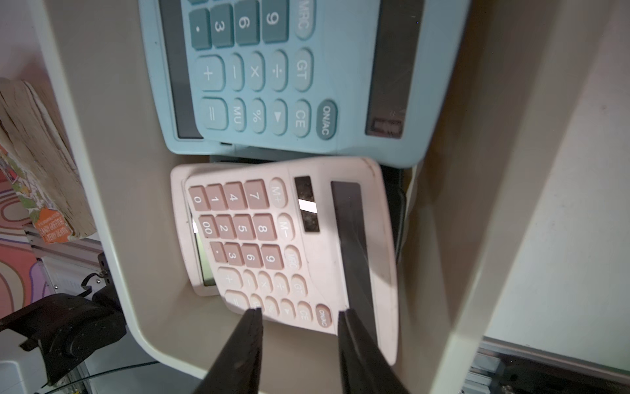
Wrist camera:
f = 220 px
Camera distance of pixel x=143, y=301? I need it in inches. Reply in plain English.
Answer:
From where the picture was taken, pixel x=143, y=301 is about 6.5 in away.
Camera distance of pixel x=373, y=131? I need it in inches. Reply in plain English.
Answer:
From where the picture was taken, pixel x=373, y=131 is about 4.0 in away.
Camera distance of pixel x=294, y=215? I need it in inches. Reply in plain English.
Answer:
From where the picture was taken, pixel x=294, y=215 is about 5.4 in away.
